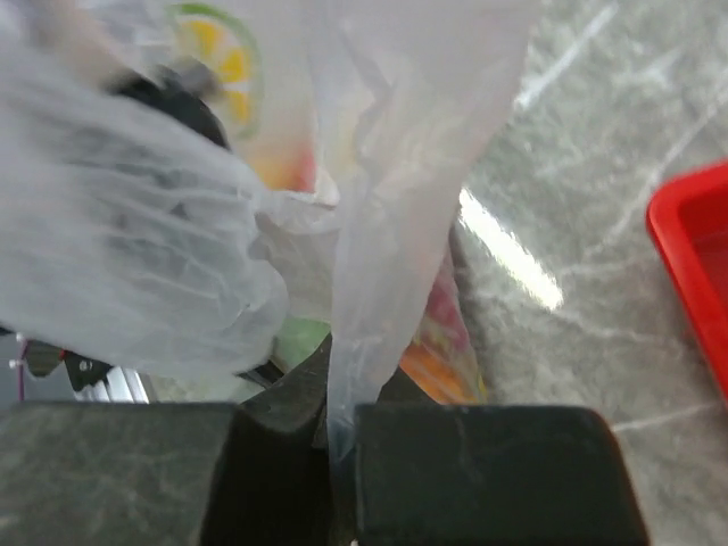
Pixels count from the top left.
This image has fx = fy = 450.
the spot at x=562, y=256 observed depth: 32 centimeters
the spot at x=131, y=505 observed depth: 3 centimeters
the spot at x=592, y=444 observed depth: 3 centimeters
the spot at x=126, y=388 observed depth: 47 centimeters
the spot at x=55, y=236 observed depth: 11 centimeters
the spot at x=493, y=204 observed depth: 35 centimeters
